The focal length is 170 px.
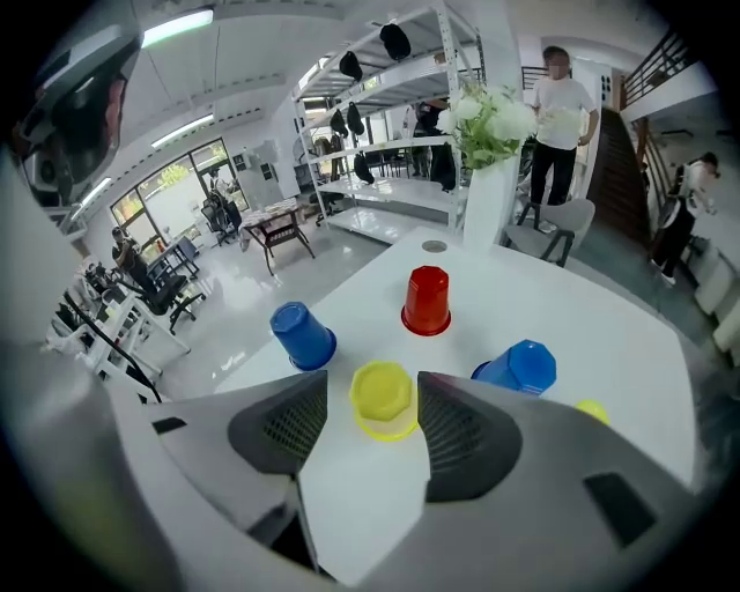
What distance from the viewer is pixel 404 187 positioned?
1.503m

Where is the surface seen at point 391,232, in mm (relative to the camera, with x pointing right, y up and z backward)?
(192, 647, -1910)

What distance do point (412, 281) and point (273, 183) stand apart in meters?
5.572

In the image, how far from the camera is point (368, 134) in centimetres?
490.7

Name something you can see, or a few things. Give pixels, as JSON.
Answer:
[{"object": "untouched upside-down yellow plastic cup", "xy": [384, 402]}]

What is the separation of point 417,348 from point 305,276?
1.776 metres

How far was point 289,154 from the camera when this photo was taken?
3.810 meters

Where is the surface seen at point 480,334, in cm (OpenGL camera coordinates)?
(15.0, -6.3, -22.1)

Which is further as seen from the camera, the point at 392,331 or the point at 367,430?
the point at 392,331

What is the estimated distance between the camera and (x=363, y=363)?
0.721 ft

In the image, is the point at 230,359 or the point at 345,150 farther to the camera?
the point at 345,150

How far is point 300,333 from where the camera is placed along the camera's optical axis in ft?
0.600

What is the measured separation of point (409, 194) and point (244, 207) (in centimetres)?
532.7

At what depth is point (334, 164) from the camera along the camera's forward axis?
7.711 ft

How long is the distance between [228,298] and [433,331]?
2378mm

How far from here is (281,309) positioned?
19.6cm

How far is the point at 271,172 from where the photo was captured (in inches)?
150.23

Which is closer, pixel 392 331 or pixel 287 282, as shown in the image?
pixel 392 331
